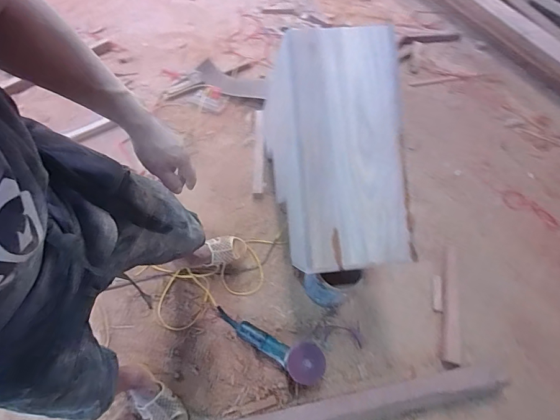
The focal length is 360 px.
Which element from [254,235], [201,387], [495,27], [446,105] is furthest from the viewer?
[495,27]

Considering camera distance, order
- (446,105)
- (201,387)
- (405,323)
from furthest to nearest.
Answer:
(446,105), (405,323), (201,387)

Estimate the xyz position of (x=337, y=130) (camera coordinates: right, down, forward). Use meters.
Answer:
(0.150, -0.209, 0.952)

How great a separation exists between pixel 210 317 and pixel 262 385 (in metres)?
0.269

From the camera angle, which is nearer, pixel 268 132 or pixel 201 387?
pixel 201 387

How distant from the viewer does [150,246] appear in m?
0.691

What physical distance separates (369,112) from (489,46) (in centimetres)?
155.1

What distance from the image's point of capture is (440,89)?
1840 millimetres

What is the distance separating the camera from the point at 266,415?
106.7 cm

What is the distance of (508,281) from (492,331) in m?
0.221

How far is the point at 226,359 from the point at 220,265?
314mm

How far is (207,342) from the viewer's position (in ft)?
3.856

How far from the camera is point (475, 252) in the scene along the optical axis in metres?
1.408

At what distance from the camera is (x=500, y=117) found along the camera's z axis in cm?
177.4

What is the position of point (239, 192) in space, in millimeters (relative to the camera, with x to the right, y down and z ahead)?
(-167, -72, 1460)

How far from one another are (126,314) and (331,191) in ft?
2.659

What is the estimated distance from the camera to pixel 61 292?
0.440 m

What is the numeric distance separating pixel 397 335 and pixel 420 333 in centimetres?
7.9

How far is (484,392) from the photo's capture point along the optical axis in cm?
112.9

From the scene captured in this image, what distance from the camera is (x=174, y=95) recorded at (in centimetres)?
169.8

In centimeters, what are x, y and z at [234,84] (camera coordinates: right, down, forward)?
(-21.9, -60.3, 172.1)

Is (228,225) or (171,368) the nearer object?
(171,368)

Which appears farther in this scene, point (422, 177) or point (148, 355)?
point (422, 177)
